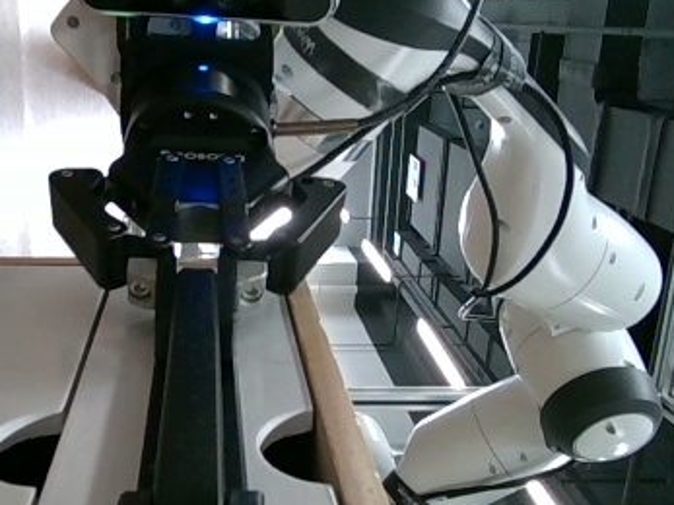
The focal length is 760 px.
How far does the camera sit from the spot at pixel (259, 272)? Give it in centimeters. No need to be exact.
31 cm

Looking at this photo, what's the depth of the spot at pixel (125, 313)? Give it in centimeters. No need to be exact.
31 cm

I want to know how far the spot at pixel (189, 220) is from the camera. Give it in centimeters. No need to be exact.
27 cm

